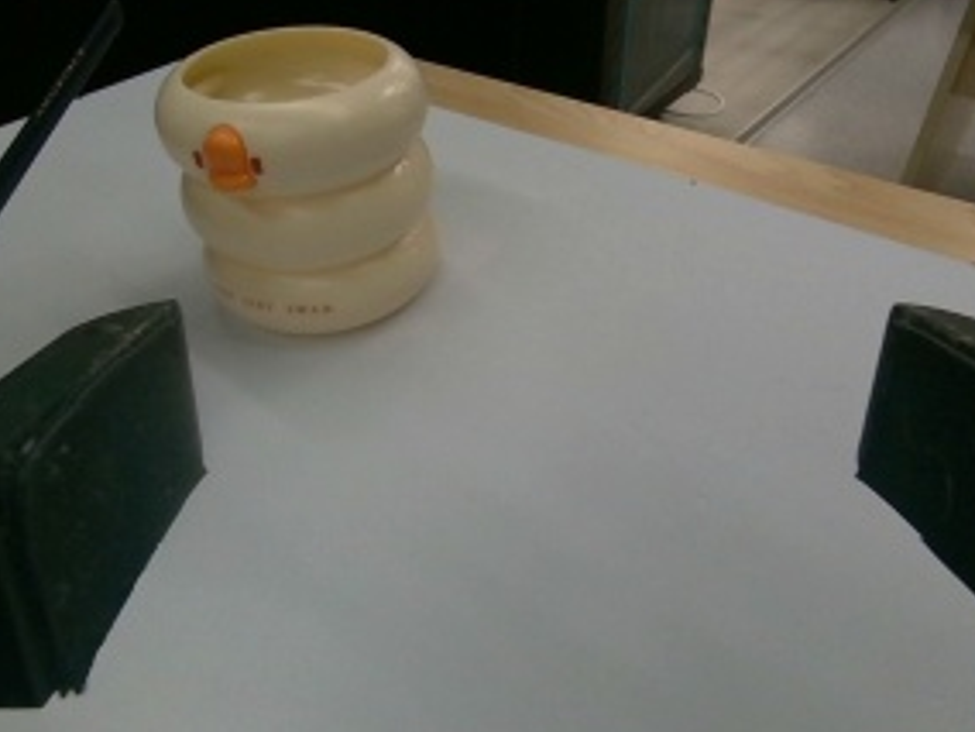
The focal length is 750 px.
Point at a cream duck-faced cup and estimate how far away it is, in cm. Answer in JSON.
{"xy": [290, 108], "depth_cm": 25.1}
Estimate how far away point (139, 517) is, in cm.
7.7
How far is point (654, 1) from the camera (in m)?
1.666
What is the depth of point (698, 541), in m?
0.234
